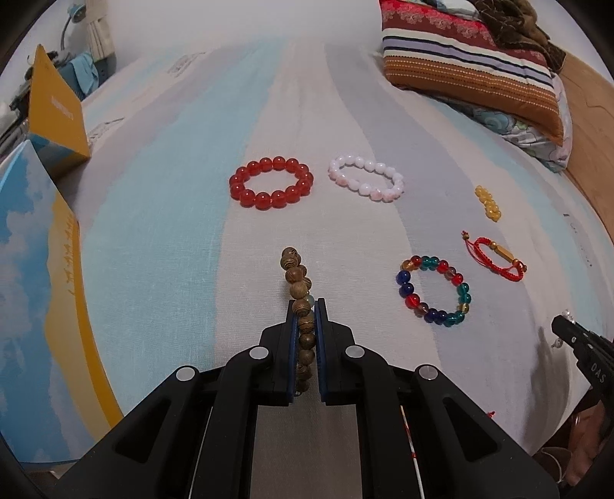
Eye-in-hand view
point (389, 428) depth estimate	0.042 metres
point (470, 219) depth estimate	0.215 metres
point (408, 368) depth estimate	0.129 metres
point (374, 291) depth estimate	0.159 metres
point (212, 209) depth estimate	0.188 metres
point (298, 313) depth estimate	0.108 metres
